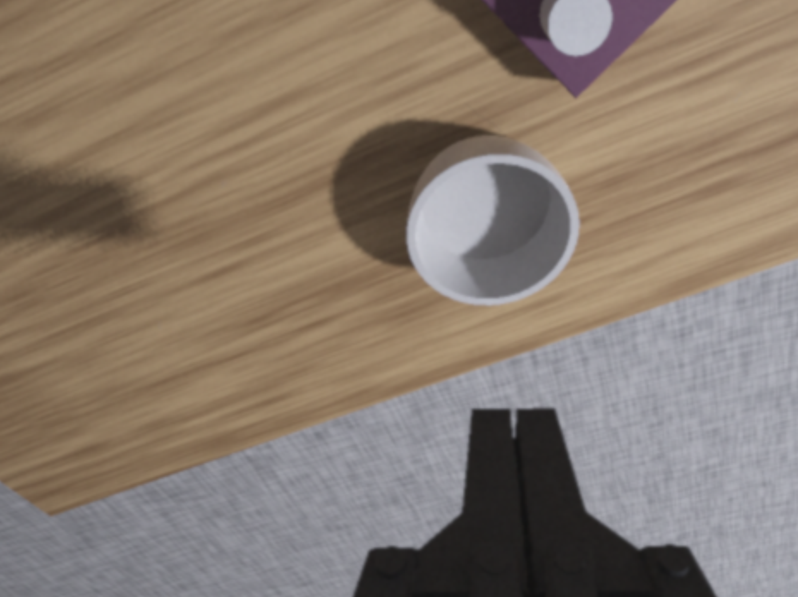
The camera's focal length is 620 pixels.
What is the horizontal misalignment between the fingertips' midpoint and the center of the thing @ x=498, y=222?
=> 0.3 inches
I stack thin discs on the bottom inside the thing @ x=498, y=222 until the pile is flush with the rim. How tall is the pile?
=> 0.8 inches
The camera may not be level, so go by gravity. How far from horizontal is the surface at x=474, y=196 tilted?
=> 0°
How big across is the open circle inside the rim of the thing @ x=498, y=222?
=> 1.8 inches
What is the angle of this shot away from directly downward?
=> 36°
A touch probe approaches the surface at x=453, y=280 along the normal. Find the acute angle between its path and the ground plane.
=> 4°
